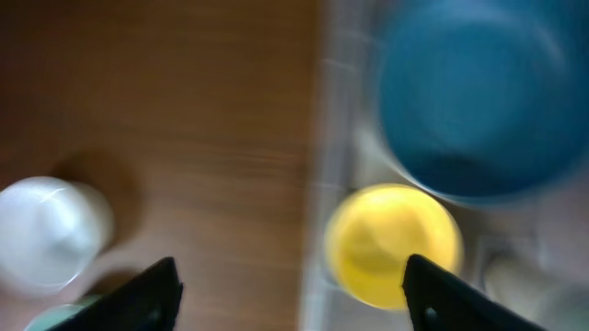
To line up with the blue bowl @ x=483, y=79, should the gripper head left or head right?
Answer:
Right
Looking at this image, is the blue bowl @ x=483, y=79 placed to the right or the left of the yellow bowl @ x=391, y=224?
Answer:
Right
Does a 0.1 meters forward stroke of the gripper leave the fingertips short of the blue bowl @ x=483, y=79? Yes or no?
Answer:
Yes
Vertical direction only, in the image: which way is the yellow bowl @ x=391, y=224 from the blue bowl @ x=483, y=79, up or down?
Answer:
Down
